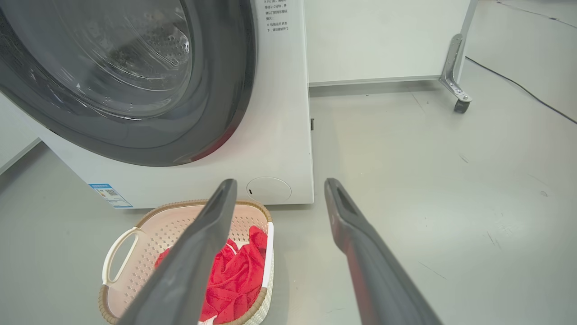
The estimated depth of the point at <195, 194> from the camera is 0.57 m.
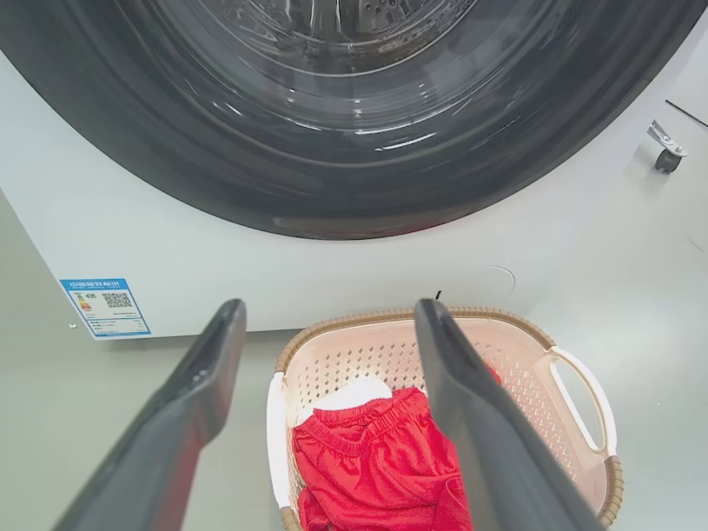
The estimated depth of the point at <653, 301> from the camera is 0.73 m.
